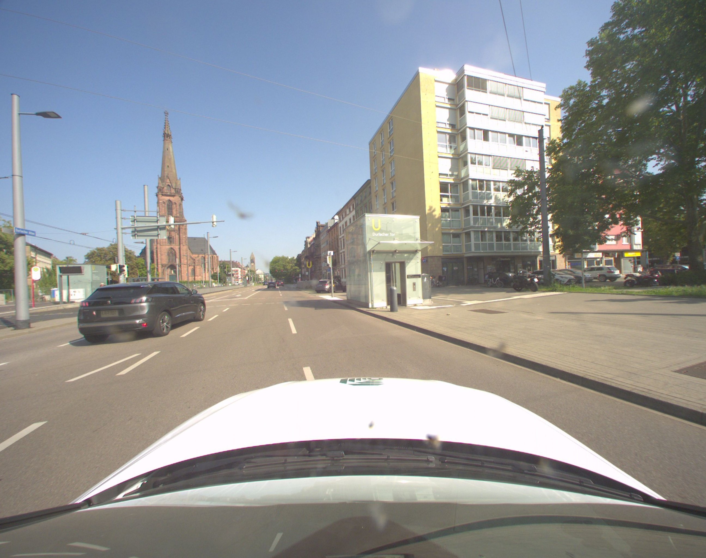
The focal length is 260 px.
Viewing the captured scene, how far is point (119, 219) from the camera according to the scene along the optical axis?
1702 centimetres

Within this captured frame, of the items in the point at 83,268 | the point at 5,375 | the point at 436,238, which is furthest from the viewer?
the point at 83,268

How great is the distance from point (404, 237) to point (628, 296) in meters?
10.2

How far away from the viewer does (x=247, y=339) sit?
7101mm

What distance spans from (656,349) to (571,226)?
46.6 ft

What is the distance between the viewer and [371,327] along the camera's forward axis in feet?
27.4

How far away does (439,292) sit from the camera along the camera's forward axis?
2182 cm

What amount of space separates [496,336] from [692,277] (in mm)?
20912

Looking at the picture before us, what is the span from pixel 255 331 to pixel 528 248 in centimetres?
3164

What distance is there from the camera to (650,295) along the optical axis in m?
11.3

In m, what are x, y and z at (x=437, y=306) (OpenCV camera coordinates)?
(3.86, 1.39, 12.82)

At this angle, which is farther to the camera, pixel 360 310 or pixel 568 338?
pixel 360 310

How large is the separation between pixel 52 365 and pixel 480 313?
12.1 metres

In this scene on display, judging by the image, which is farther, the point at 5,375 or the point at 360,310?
the point at 360,310

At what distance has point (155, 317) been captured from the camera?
7.28 metres

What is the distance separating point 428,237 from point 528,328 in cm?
2141

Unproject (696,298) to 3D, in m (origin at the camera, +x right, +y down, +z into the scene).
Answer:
(12.52, 0.78, 9.77)

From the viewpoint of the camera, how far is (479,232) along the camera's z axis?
91.7 feet

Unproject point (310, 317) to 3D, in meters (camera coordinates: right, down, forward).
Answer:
(-1.96, 1.64, 10.95)

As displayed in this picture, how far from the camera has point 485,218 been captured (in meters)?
28.1

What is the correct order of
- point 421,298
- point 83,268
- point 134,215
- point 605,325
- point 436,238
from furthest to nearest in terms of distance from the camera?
point 83,268 → point 436,238 → point 134,215 → point 421,298 → point 605,325

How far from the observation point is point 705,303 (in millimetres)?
8881

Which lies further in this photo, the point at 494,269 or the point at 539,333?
the point at 494,269
